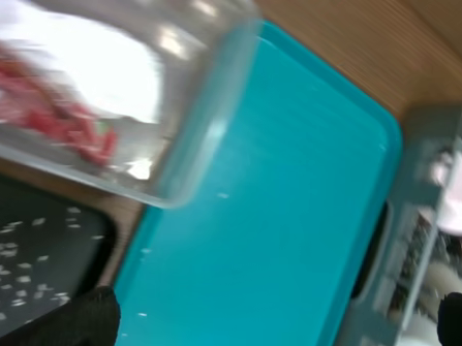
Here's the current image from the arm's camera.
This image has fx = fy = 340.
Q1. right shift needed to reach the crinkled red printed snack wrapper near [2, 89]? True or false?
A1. False

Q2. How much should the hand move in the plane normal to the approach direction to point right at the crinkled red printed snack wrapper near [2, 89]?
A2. Left by 20.1 centimetres / up by 3.0 centimetres

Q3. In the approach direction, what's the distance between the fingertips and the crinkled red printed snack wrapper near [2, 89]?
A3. Approx. 17.6 centimetres

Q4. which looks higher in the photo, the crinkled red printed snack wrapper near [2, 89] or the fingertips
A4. The crinkled red printed snack wrapper near [2, 89]

